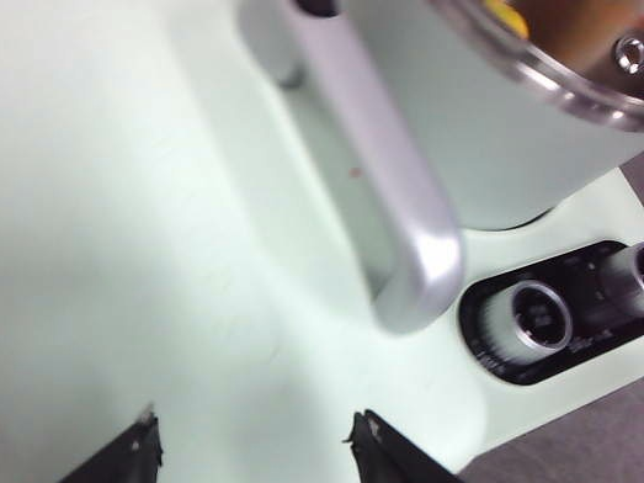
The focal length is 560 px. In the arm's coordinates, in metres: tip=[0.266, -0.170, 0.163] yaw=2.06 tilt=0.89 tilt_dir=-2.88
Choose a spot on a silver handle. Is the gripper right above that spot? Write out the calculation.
Silver handle: at (292, 42)
Spot straight below the gripper: (221, 472)
Error right in the image ≈ 0.013 m
Error up in the image ≈ 0.140 m
Image right, in the arm's axes = (cos(yaw), sin(yaw)) = (cos(2.06), sin(2.06)) = (-0.470, 0.883)
Image up, in the arm's axes = (-sin(yaw), cos(yaw)) = (-0.883, -0.470)
Move = error right * image right + error up * image up = 0.013 * (-0.470, 0.883) + 0.140 * (-0.883, -0.470) = (-0.130, -0.054) m
New position = tip + move = (0.266, -0.170) + (-0.130, -0.054) = (0.136, -0.224) m
Length of the move = sqrt((-0.130)^2 + (-0.054)^2) = 0.141 m
Lined up (within 0.02 m)? 0.141 >= 0.02, so no
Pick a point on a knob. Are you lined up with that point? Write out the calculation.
Knob: at (525, 319)
Spot straight below the gripper: (221, 472)
Error right in the image ≈ 0.132 m
Error up in the image ≈ 0.071 m
Image right, in the arm's axes = (cos(yaw), sin(yaw)) = (cos(2.06), sin(2.06)) = (-0.470, 0.883)
Image up, in the arm's axes = (-sin(yaw), cos(yaw)) = (-0.883, -0.470)
Move = error right * image right + error up * image up = 0.132 * (-0.470, 0.883) + 0.071 * (-0.883, -0.470) = (-0.125, 0.083) m
New position = tip + move = (0.266, -0.170) + (-0.125, 0.083) = (0.141, -0.087) m
Length of the move = sqrt((-0.125)^2 + 0.083^2) = 0.150 m
Lined up (within 0.02 m)? 0.150 >= 0.02, so no
